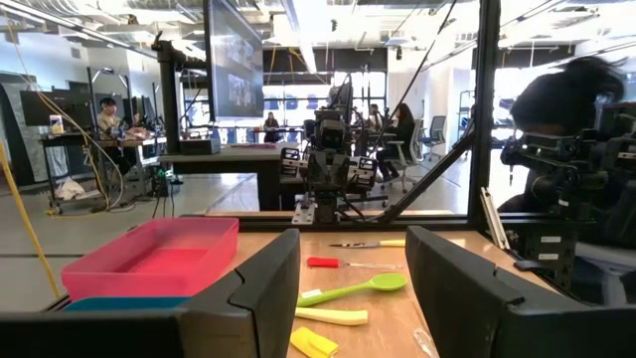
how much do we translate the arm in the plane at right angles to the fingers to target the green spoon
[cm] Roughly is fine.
10 right and 27 down
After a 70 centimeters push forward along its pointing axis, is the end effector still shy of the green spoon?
No.
